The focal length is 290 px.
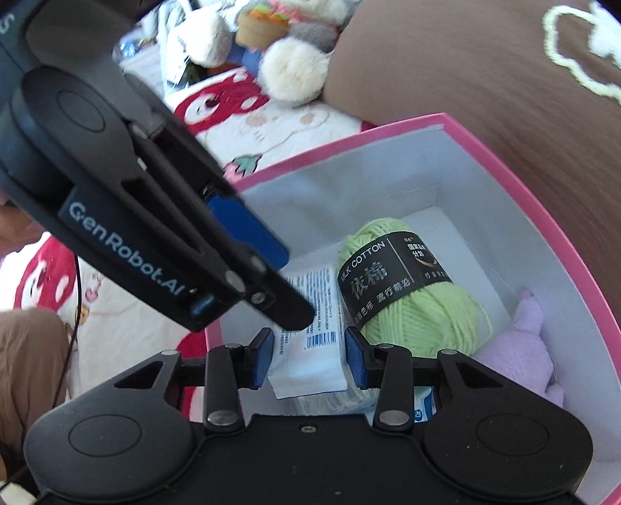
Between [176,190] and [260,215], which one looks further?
[260,215]

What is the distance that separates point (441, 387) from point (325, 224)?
19.9cm

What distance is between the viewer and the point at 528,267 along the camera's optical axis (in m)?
0.150

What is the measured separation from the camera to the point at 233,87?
1.774ft

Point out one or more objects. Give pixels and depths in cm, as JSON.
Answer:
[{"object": "flat white printed packet", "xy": [311, 350], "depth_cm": 13.2}]

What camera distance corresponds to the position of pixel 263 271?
0.108 meters

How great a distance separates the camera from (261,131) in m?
0.427

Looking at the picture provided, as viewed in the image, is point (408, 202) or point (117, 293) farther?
point (117, 293)

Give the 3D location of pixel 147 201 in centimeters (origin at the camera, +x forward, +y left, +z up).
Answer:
(6.4, 4.1, 1.7)

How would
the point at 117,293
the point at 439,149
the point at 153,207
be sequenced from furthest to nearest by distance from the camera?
the point at 117,293 → the point at 439,149 → the point at 153,207

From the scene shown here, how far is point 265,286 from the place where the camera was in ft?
0.372

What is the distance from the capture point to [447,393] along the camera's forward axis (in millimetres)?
67

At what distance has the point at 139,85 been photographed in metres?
0.111

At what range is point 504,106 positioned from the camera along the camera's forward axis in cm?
16.4

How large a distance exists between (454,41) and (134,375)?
33.0cm

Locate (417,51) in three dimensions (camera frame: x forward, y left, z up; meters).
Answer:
(0.228, -0.118, 0.232)

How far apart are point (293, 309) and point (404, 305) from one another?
0.219 feet

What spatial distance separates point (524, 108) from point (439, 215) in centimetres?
13.9
